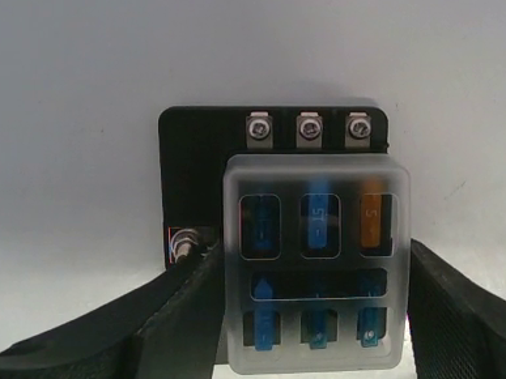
What's the spacing between the jaw tips and the blue fuse seen at x=264, y=315? Use a full sentence.
The separation between the fingertips and the blue fuse seen at x=264, y=315 measures 2.1 cm.
